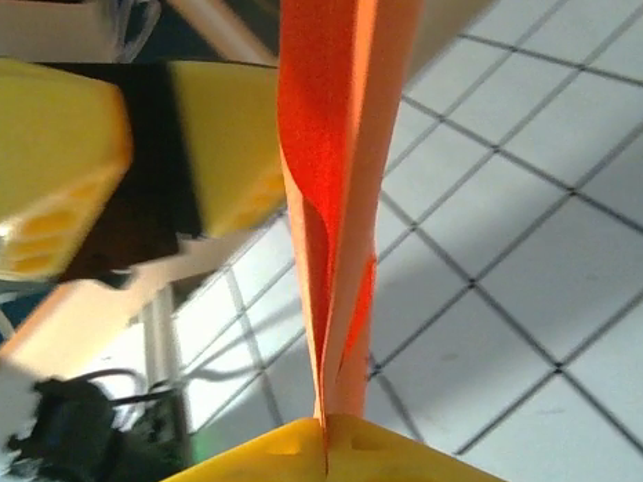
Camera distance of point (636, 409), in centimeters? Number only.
29.3
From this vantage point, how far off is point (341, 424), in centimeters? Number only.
8.4
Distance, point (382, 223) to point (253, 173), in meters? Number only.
0.390
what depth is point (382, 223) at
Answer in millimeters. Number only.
536
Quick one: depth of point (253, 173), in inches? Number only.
6.1
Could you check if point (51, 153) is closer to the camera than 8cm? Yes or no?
No.
